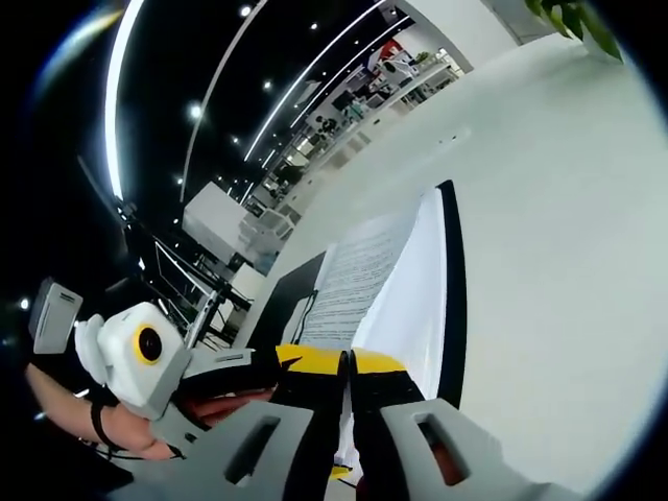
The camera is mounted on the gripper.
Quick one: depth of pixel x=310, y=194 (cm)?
Roughly 275 centimeters.

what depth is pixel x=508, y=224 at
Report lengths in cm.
14 centimeters or so.

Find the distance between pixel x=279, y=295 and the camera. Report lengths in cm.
Somewhere near 49 centimeters.

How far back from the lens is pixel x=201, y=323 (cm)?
It's about 52 centimeters away.

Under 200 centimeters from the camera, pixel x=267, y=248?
no

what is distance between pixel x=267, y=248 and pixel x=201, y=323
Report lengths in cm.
Best guess: 353 centimeters.

